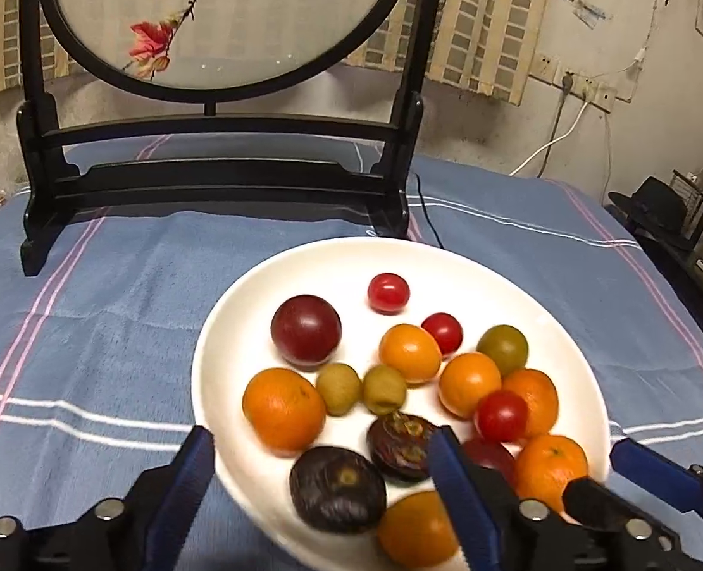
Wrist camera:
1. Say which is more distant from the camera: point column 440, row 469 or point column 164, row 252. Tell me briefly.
Probably point column 164, row 252.
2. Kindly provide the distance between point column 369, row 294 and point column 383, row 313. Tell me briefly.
About 1.8 cm.
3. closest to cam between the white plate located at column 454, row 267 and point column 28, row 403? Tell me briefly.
Point column 28, row 403 is nearer.
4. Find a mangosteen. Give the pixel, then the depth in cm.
column 336, row 489, 14.9 cm
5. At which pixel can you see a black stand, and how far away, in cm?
column 213, row 179, 33.4 cm
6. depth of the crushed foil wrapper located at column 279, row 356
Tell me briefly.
I can't spot any crushed foil wrapper.
